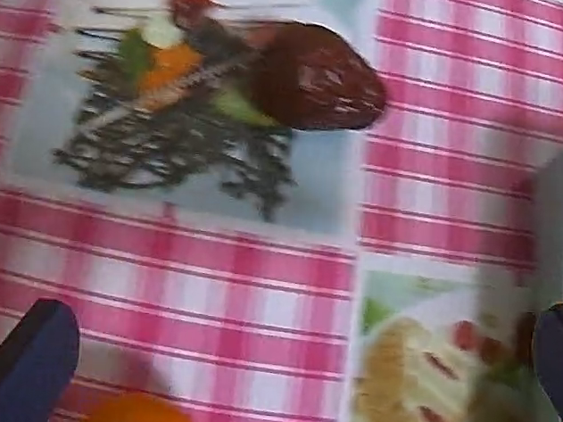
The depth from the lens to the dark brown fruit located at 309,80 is 6.5 in.
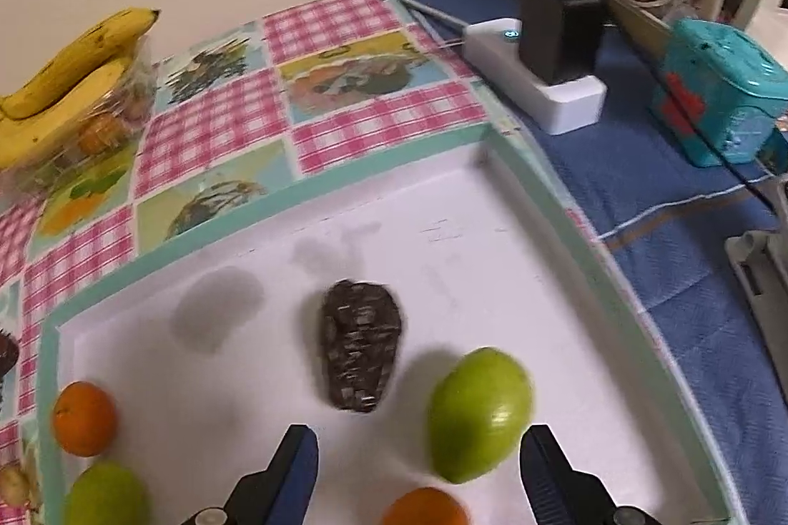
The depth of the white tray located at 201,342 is 8.1 in.
